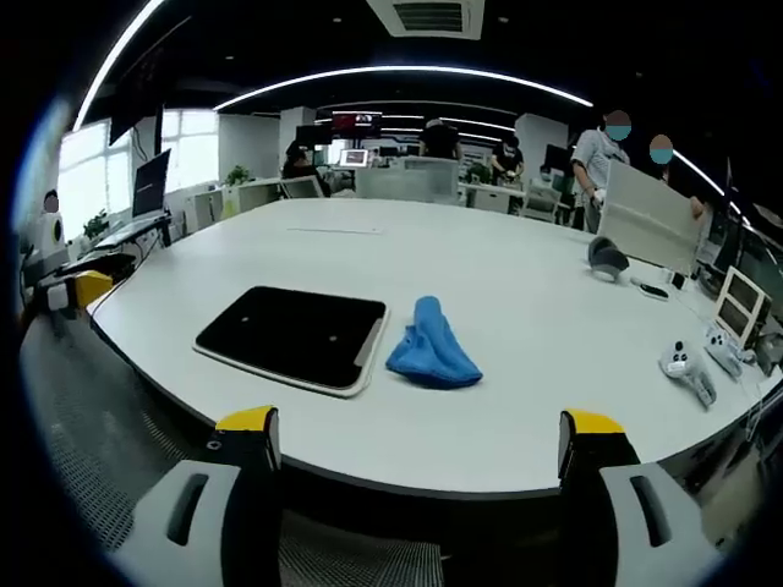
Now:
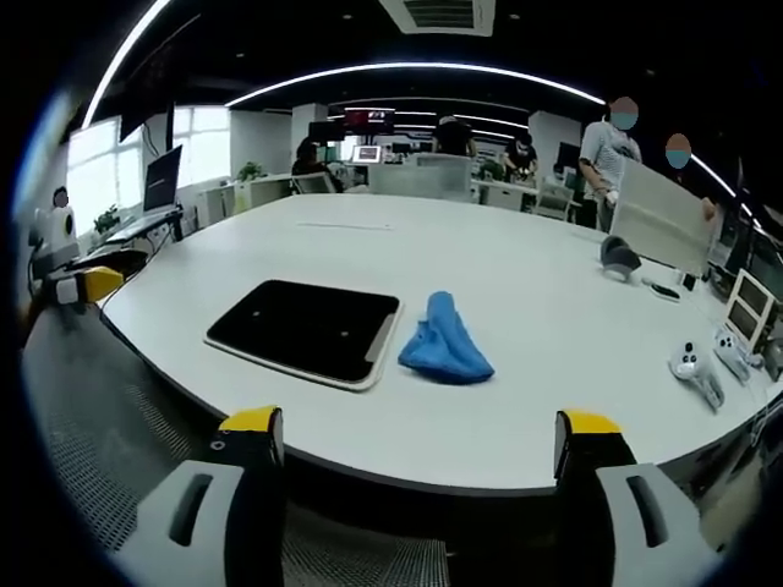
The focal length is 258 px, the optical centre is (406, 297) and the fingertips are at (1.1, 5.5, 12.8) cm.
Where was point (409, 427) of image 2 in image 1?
[398, 432]
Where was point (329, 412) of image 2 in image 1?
[319, 419]
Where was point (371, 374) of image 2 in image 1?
[359, 380]
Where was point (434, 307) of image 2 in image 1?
[421, 312]
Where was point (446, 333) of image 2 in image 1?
[433, 338]
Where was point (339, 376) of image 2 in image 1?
[327, 382]
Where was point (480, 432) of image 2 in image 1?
[470, 436]
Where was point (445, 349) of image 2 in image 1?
[433, 354]
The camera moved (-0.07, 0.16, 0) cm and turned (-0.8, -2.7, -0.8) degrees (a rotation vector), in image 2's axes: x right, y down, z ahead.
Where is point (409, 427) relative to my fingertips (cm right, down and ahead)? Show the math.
Same point in image 1: (398, 432)
Lens distortion: small
Without the rotation = (398, 432) rotated by (0.8, 2.7, 0.8) degrees = (408, 427)
Disparity in x = 408 - 409 = -1 px, too small to triangulate
Depth: about 18.9 cm
Right of the camera: about 0.2 cm
Down from the camera: about 10.5 cm
From the fingertips = (right, down, depth) - fingertips = (0.2, 10.5, 18.9) - (1.1, 5.5, 12.8) = (-0.9, 5.0, 6.1) cm
Is that point where the fingertips would close? no
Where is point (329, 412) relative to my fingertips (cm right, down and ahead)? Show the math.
Same point in image 1: (319, 419)
Lens distortion: too large to triangulate
Depth: about 19.6 cm
Right of the camera: about -6.5 cm
Down from the camera: about 9.8 cm
From the fingertips = (right, down, depth) - fingertips = (-6.5, 9.8, 19.6) - (1.1, 5.5, 12.8) = (-7.6, 4.3, 6.8) cm
Is that point where the fingertips would close? no
